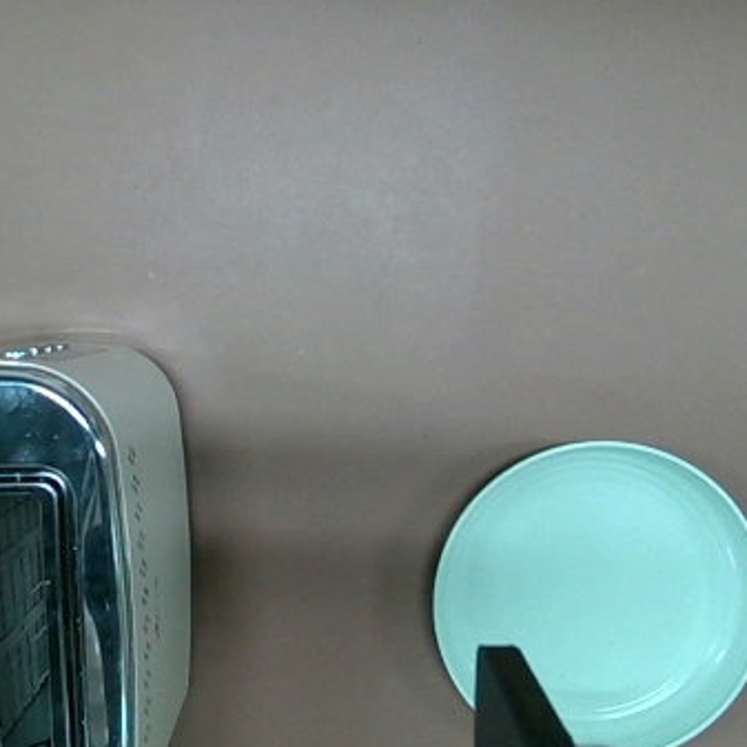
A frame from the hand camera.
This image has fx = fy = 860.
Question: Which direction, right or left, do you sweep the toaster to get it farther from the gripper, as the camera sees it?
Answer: Left.

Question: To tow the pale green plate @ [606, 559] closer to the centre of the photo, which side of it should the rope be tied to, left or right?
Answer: Left.

